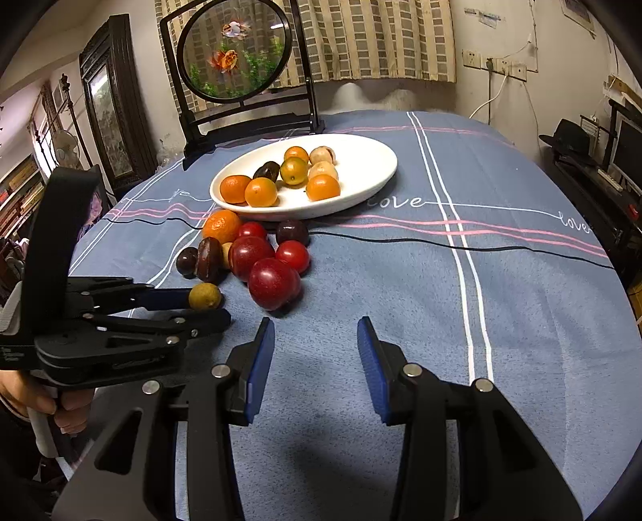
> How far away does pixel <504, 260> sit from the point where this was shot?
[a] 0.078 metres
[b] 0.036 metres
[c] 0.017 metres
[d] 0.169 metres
d
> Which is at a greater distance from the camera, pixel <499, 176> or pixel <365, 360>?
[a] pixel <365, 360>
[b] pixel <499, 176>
b
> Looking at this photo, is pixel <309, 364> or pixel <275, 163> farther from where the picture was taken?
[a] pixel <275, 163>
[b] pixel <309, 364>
a
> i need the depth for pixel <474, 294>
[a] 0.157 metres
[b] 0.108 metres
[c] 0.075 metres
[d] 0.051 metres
a
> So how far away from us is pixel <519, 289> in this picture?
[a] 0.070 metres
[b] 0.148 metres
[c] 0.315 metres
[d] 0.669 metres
b
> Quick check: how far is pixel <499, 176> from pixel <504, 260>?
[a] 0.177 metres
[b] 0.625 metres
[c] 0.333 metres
a
